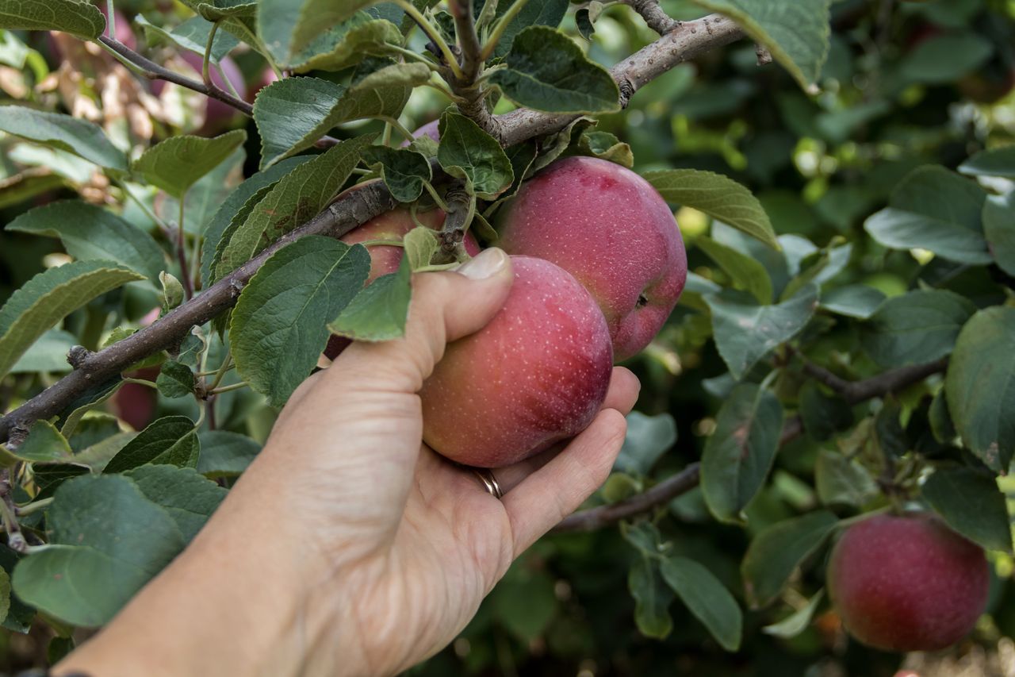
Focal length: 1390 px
How far should the jaws open to grab the green leaf at 97,550? -> ~4.9 centimeters
Which is closer: the green leaf at 97,550, the twig at 787,436? -> the green leaf
